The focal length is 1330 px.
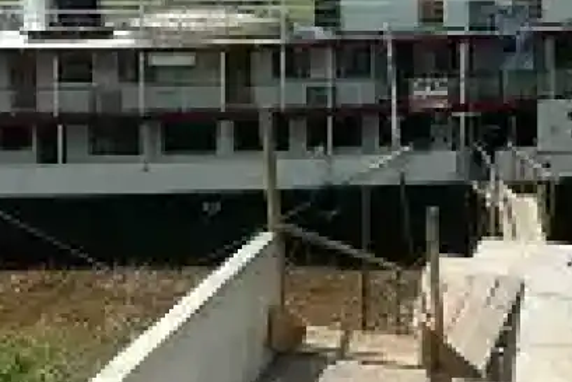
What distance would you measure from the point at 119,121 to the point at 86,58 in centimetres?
132

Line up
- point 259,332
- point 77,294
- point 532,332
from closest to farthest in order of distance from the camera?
point 259,332 → point 532,332 → point 77,294

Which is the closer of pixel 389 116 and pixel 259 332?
pixel 259 332

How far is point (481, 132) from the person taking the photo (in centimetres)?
2268

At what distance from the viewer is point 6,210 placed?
22418 mm

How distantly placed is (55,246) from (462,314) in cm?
1216

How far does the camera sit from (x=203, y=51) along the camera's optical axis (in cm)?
2257

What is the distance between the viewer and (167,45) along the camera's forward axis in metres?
22.2

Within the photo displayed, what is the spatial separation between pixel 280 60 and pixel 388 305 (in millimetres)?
5769

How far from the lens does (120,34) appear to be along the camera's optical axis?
77.7ft

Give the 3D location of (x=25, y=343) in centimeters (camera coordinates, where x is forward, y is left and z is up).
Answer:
(1819, 354, -207)

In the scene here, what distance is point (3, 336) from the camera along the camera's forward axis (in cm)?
1872

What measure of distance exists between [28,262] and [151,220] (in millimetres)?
2206

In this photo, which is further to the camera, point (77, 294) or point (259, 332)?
point (77, 294)

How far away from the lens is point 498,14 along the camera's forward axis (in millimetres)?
22745

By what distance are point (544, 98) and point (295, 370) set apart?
536 inches

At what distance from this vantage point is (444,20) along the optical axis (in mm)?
22905

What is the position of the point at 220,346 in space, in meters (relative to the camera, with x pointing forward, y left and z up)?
(8.66, 0.42, -1.00)

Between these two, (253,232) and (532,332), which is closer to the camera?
(532,332)

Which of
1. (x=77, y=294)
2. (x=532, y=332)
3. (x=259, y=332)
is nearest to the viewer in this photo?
(x=259, y=332)

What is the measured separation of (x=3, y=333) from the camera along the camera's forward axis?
18907 millimetres

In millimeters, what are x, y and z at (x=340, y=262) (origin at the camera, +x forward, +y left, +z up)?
(21830, -882, -1152)

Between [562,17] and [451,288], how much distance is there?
38.4ft
